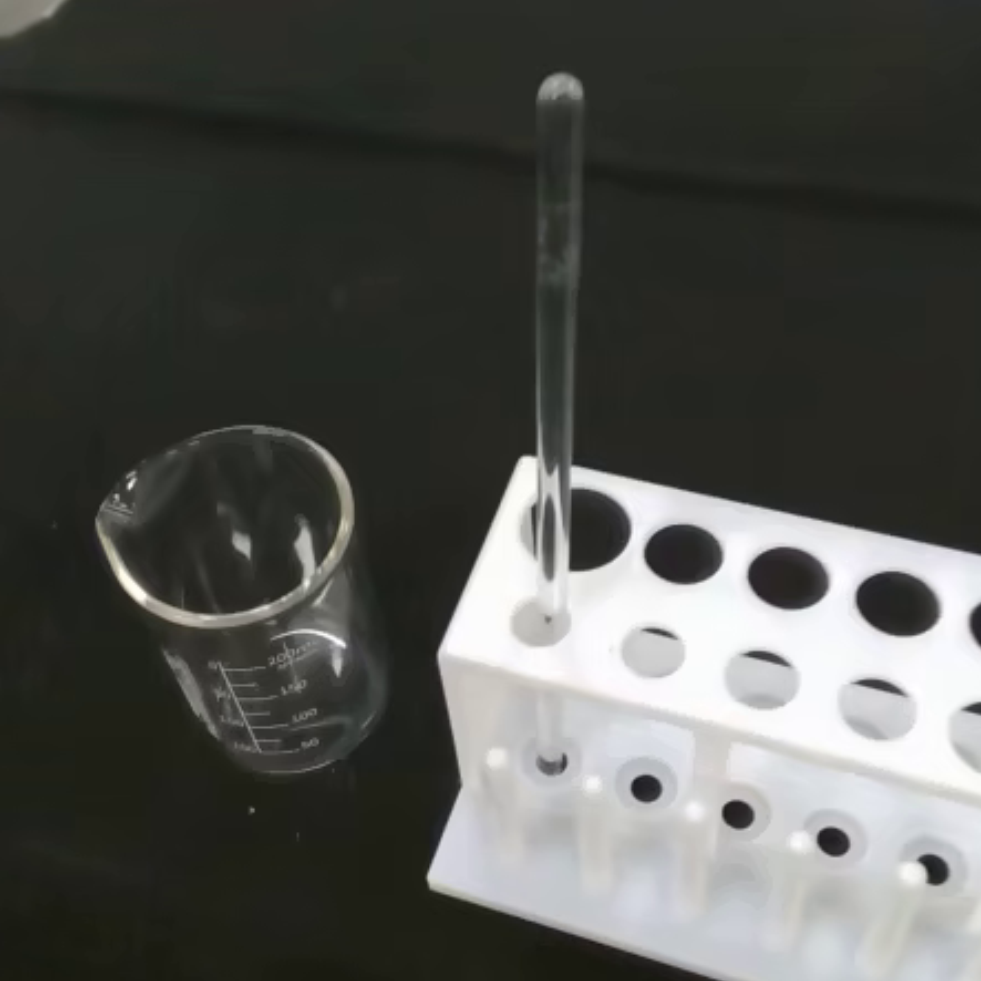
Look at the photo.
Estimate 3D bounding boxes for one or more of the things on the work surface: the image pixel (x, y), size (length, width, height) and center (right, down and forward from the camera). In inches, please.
- glass beaker: [238, 548], [2.8, 2.6, 3.8], [-2.7, 1.5, 16.1] in

